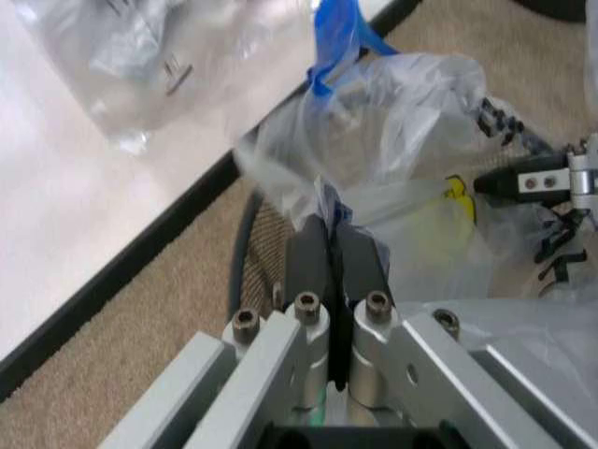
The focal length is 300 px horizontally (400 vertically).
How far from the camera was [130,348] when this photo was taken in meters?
0.460

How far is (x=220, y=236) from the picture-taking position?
1.714 feet

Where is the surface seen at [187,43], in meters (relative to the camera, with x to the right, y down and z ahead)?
(-0.117, -0.145, 0.319)

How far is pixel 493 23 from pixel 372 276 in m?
0.739

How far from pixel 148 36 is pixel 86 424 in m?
0.399

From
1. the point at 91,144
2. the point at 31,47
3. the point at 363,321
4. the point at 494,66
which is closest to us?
the point at 363,321

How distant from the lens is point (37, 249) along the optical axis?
0.388 metres

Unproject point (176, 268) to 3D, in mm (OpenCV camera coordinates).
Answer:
(-203, 53, 506)

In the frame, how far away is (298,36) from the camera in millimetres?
498

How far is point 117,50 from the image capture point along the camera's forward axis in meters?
0.284

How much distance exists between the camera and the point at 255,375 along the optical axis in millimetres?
67

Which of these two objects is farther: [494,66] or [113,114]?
[494,66]

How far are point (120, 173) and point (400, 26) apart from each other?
605mm

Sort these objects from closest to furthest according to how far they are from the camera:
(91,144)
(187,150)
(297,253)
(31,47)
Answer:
(297,253)
(31,47)
(91,144)
(187,150)

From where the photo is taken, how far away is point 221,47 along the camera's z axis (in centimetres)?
34.7

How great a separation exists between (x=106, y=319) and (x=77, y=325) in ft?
0.149

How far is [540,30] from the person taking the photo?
0.606m

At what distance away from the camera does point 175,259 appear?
1.686ft

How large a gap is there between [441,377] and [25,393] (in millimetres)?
608

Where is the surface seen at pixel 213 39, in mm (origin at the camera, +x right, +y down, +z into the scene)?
(-94, -156, 337)

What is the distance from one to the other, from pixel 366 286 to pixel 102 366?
49.8 centimetres

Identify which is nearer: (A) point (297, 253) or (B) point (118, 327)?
(A) point (297, 253)

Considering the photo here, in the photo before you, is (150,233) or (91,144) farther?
(150,233)
